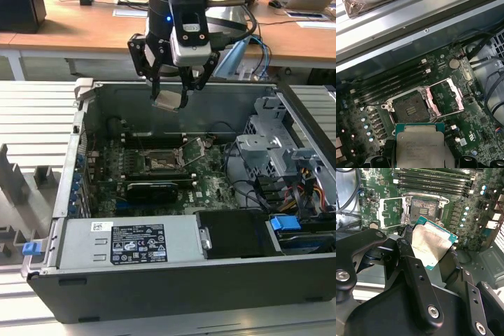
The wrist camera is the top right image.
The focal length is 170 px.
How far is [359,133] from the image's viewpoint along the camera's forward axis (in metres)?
0.33

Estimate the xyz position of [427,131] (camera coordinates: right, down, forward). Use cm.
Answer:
(0.6, 4.4, 15.8)

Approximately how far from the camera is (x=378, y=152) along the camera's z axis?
317mm

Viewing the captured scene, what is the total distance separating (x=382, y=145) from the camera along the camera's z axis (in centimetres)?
32.5

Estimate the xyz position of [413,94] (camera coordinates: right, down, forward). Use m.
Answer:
(-0.013, 0.020, 0.335)

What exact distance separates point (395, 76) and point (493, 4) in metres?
0.20

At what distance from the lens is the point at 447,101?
1.112 feet

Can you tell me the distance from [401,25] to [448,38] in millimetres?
122

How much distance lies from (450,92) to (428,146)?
19.7 cm

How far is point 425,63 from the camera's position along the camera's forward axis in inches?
13.12

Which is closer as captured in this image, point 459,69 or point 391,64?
point 391,64

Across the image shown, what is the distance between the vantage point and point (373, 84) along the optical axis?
0.33m

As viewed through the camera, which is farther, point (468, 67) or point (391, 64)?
point (468, 67)

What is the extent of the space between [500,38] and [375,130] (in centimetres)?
29.4

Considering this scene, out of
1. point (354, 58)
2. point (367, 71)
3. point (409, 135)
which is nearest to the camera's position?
point (409, 135)

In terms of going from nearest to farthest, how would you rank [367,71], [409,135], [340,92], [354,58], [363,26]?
[409,135], [354,58], [367,71], [340,92], [363,26]

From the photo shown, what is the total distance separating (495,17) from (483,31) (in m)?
0.04

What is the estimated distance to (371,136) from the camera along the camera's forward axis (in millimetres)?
326

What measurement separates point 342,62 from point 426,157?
0.13m

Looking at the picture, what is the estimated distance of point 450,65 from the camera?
1.109 ft

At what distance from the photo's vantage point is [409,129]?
6.16 inches

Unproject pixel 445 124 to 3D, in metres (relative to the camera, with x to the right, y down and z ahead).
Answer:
(0.048, 0.077, 0.332)

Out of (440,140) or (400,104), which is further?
(400,104)
